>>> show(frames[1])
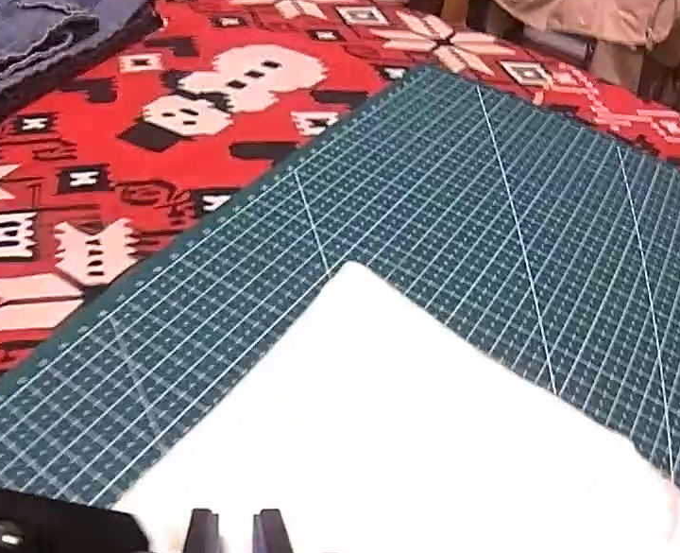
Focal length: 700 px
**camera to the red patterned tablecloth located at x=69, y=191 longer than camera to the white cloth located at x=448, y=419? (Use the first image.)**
yes

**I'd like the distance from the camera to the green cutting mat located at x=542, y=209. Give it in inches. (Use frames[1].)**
12.9

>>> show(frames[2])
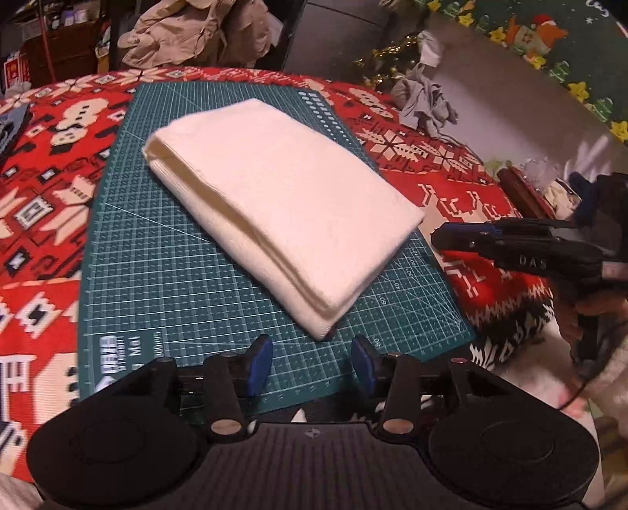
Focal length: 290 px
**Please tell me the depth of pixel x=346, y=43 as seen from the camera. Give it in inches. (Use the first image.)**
17.9

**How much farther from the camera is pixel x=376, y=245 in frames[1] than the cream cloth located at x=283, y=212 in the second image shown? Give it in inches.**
4.4

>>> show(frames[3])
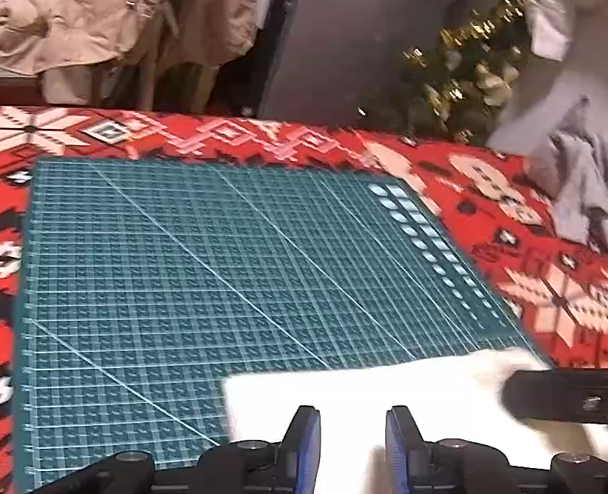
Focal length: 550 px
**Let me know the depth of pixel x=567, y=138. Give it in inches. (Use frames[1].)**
15.2

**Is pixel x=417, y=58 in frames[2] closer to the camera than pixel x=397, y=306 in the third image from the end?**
no

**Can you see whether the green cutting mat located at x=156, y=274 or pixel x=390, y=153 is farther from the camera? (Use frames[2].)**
pixel x=390, y=153

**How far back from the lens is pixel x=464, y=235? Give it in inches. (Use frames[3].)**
17.0

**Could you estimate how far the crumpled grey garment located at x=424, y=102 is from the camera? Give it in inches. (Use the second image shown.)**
17.9

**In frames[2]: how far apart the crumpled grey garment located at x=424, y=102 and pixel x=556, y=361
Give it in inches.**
19.1

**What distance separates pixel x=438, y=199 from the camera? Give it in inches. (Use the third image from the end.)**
12.7

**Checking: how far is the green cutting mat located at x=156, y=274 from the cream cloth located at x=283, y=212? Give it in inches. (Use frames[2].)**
3.7

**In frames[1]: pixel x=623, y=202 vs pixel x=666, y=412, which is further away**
pixel x=623, y=202

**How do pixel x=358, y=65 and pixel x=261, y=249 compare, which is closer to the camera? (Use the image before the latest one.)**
pixel x=261, y=249

